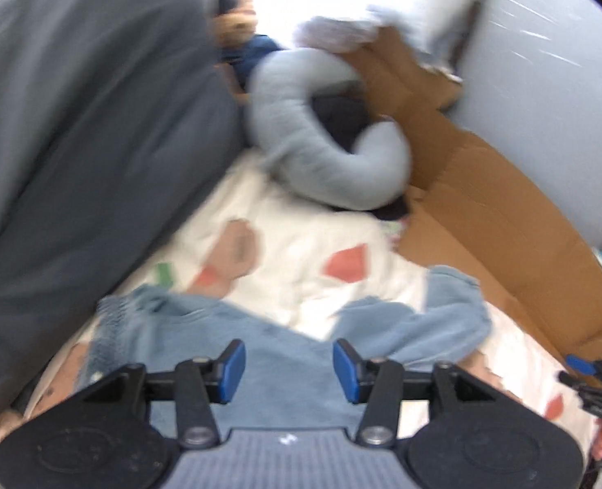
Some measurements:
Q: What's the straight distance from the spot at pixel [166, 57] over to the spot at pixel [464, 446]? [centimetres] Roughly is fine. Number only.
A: 39
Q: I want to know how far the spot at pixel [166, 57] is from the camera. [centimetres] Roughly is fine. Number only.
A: 27
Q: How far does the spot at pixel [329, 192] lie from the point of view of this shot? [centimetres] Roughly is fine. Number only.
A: 39
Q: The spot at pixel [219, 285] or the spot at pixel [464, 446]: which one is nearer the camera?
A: spot at pixel [464, 446]
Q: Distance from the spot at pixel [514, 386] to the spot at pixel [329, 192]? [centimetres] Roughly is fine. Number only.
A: 49
